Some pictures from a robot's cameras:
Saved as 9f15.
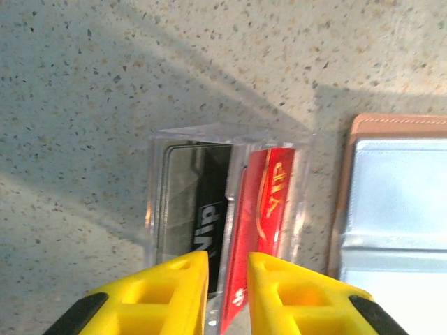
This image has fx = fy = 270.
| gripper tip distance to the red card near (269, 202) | 54 mm |
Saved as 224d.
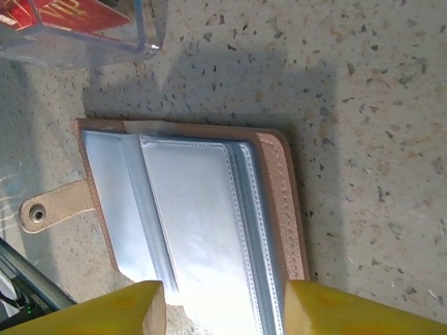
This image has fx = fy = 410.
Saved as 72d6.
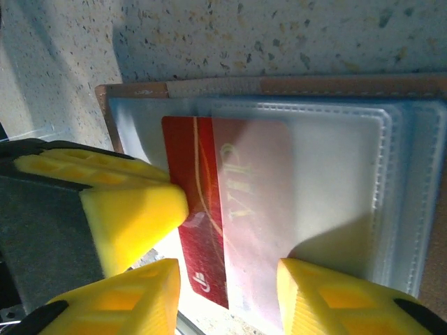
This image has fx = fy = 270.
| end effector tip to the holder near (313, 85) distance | 65 mm |
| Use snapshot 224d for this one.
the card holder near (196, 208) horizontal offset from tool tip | 11 mm left |
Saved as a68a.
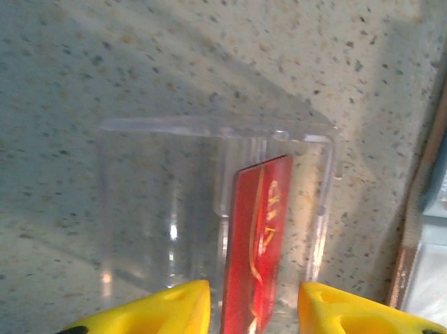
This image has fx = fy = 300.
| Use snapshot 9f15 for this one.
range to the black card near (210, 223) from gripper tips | 34 mm |
